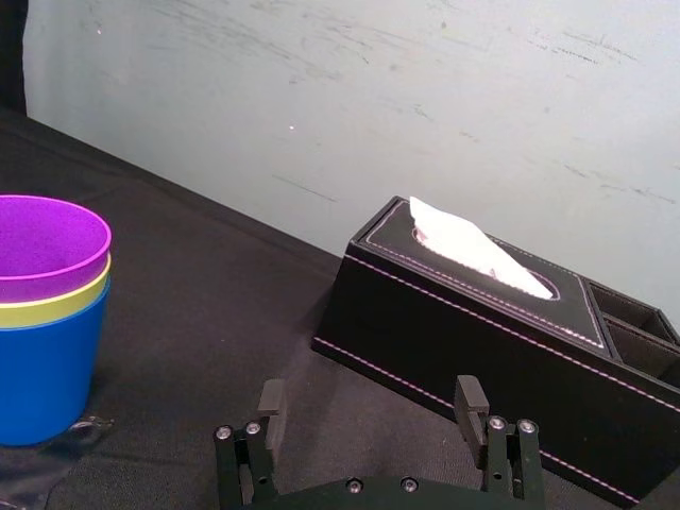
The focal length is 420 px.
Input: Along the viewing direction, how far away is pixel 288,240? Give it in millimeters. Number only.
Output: 445
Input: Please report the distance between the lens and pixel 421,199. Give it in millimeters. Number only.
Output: 649
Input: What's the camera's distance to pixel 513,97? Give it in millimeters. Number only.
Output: 553
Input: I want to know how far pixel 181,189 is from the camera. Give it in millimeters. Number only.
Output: 467
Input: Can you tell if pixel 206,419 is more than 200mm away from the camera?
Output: Yes.
